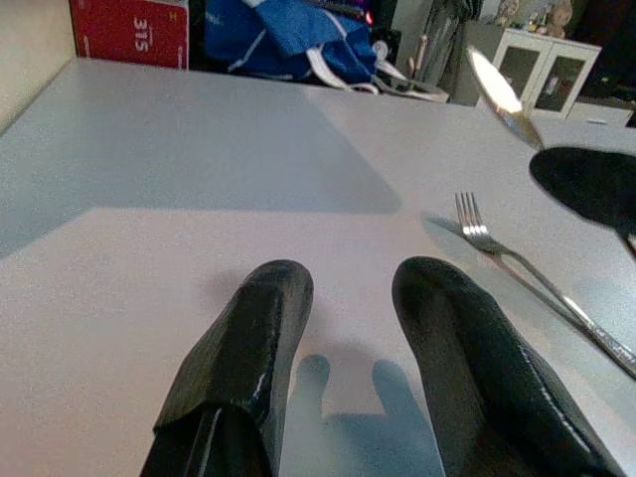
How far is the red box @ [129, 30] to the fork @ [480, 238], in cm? 55.7cm
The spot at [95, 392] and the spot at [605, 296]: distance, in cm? 25.8cm
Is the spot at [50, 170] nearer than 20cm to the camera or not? no
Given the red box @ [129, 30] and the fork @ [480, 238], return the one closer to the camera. the fork
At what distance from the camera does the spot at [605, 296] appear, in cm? 23.2cm
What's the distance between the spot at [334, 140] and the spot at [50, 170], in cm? 24.5cm
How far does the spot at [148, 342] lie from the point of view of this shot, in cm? 15.2cm
